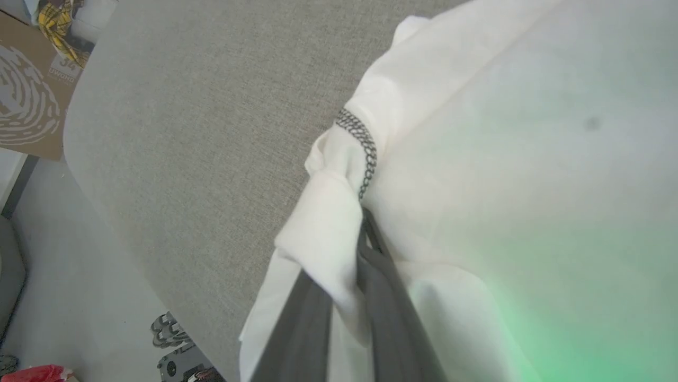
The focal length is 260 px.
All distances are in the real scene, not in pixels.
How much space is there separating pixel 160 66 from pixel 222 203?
16.5cm

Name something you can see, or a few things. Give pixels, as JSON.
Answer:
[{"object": "cardboard box", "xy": [25, 96]}, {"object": "shirt", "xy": [502, 159]}]

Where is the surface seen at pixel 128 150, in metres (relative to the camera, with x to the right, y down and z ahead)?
(-0.189, -0.036, 0.231)

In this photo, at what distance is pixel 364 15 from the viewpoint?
14.0cm

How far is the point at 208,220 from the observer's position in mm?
165

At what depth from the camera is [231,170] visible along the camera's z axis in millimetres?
161

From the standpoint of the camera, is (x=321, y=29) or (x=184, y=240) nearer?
(x=321, y=29)

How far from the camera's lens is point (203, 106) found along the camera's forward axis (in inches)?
7.31

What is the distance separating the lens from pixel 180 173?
7.41 inches

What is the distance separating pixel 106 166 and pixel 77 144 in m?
0.100

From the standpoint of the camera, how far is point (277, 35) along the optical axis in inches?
6.54

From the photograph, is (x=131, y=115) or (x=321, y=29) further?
(x=131, y=115)

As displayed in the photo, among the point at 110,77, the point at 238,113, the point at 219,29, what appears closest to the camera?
the point at 238,113

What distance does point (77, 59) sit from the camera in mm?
1031

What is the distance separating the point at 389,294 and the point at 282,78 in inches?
5.36

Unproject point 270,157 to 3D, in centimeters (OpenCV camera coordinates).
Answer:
(-3.8, -1.9, 14.8)

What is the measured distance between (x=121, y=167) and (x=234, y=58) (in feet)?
0.513

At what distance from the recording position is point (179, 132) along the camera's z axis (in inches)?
7.69
